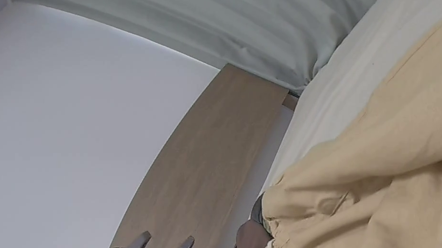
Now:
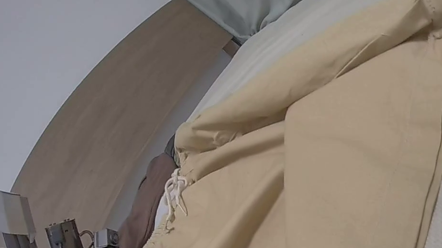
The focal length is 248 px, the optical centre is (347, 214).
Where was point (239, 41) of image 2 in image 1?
[296, 93]
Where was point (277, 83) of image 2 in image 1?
[413, 123]
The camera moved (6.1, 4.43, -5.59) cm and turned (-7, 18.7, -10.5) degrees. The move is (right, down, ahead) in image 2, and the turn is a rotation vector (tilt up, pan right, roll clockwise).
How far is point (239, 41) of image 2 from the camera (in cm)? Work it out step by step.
Same point in image 1: (296, 93)
Lens distortion: too large to triangulate
Depth ≈ 113.0 cm
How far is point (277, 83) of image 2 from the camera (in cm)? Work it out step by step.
Same point in image 1: (413, 123)
Lens distortion: too large to triangulate
Depth ≈ 18.4 cm
